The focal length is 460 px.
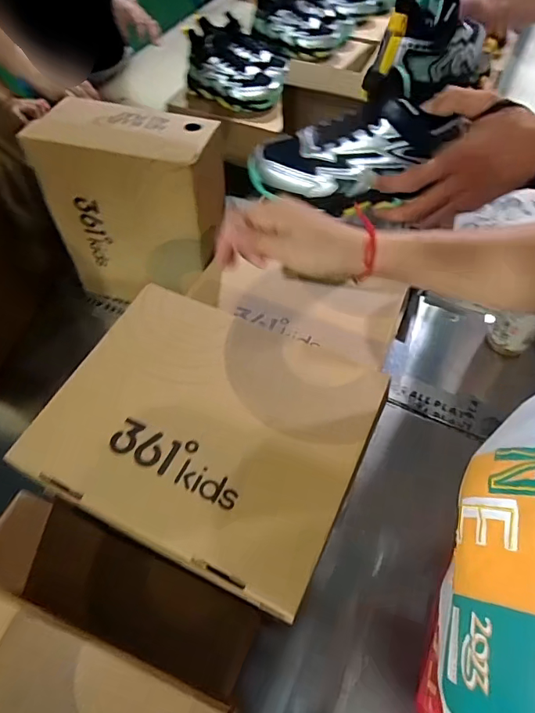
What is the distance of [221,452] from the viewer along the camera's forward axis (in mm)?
422

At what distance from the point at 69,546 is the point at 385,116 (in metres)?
0.559

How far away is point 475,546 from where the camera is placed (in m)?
0.247

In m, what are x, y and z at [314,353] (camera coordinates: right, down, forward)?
(0.049, -0.003, 0.484)

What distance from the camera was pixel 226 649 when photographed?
460 mm

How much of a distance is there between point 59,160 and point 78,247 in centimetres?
16.0

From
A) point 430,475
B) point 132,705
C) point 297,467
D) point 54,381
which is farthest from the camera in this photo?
point 54,381

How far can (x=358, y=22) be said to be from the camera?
1345 mm

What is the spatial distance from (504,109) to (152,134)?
42.5 cm

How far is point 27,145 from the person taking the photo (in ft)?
1.987

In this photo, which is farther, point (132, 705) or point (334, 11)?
point (334, 11)

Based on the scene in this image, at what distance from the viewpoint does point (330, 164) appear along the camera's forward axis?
1.616 feet

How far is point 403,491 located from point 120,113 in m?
0.677

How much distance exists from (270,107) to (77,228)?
57.9 centimetres

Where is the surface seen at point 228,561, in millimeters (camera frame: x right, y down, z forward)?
(-31, 166, 369)

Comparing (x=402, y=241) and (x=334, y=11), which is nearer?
(x=402, y=241)

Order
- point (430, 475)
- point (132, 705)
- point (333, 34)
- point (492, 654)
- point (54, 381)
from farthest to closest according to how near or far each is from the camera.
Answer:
1. point (333, 34)
2. point (54, 381)
3. point (430, 475)
4. point (132, 705)
5. point (492, 654)

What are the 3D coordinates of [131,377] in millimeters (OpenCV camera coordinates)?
(-139, 21, 466)

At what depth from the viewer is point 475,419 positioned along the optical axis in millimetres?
696

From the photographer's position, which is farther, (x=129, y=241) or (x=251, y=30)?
(x=251, y=30)

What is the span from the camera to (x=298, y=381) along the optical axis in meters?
0.464

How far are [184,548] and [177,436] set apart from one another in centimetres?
10.1

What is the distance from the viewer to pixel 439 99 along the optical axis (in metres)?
0.452
